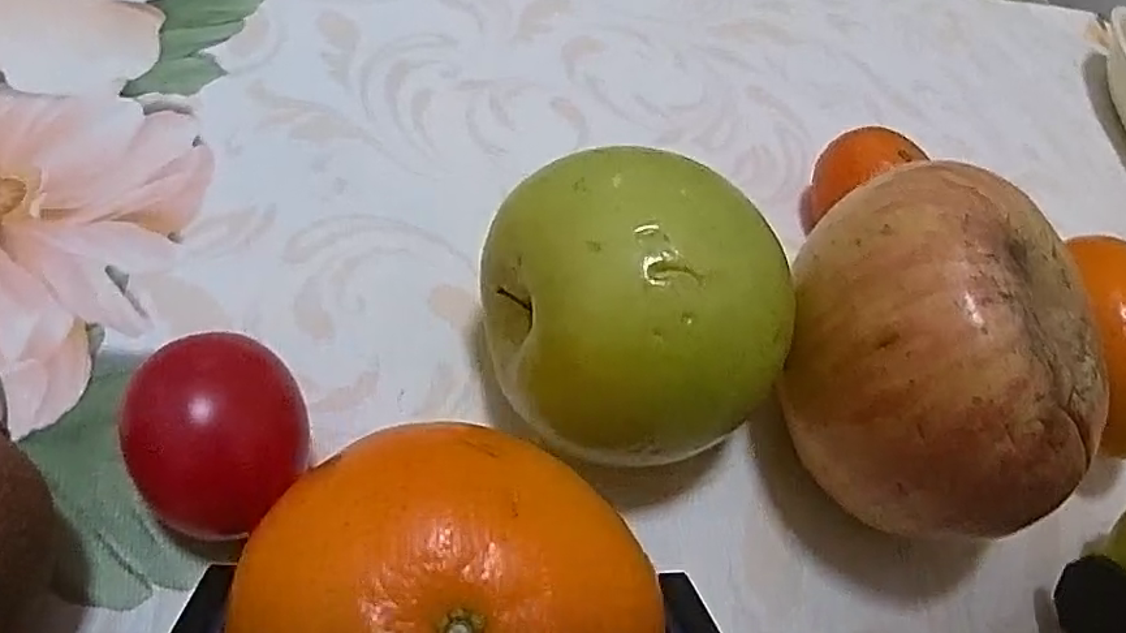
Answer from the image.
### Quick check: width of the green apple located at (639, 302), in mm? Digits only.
51

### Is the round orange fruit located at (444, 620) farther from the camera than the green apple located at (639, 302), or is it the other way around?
green apple

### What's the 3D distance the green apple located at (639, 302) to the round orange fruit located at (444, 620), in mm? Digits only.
55

